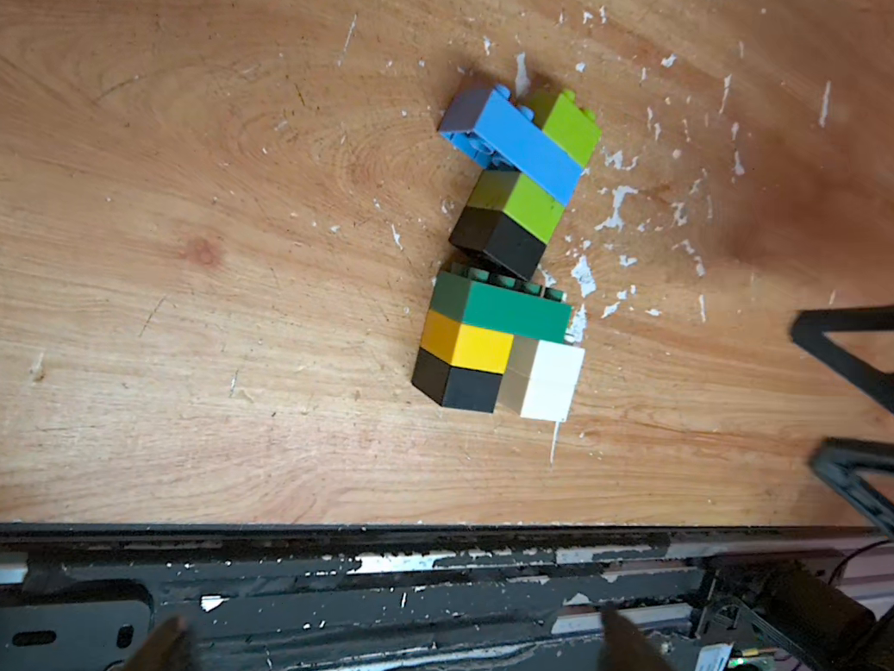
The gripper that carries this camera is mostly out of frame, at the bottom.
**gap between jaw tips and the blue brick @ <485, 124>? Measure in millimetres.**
Distance is 213 millimetres.

